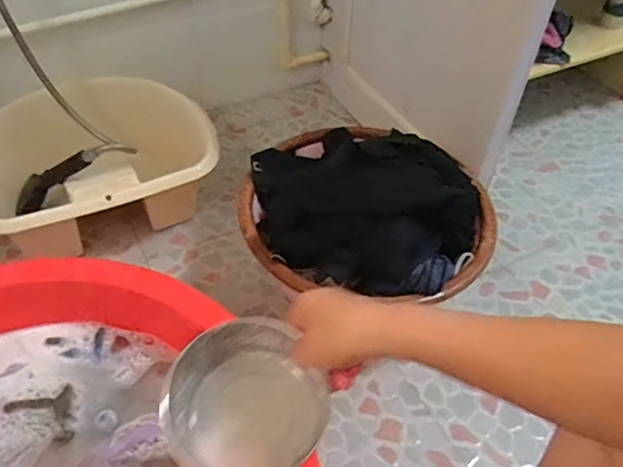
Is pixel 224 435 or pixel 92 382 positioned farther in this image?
pixel 92 382

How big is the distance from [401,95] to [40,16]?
728 millimetres

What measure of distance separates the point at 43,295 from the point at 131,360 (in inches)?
6.24

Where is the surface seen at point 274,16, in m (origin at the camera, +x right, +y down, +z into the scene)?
(-0.084, -0.483, 1.208)

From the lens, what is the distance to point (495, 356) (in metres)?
0.38

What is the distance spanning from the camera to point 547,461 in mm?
523

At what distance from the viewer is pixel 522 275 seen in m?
1.05

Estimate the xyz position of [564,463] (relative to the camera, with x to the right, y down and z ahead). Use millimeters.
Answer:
(215, 195, 506)

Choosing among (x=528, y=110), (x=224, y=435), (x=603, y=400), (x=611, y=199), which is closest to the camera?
(x=603, y=400)

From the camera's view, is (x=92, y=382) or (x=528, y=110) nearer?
(x=92, y=382)

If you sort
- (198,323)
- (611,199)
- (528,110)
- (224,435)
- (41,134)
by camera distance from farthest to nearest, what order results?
(528,110) → (611,199) → (41,134) → (198,323) → (224,435)

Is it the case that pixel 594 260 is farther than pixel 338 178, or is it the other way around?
pixel 594 260

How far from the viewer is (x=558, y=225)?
1149 mm

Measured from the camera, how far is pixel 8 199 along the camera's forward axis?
39.30 inches

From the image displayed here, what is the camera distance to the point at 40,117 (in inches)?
39.04

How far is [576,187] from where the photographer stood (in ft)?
3.99

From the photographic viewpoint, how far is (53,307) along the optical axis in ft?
2.62

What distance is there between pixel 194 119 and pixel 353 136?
319mm

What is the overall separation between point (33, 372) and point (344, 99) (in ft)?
2.94

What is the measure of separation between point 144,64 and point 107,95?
0.368 ft

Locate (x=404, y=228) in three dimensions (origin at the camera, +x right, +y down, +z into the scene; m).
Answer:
(0.126, -0.008, 0.777)

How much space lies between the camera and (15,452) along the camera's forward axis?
69.2 cm

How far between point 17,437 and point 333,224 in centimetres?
49.2
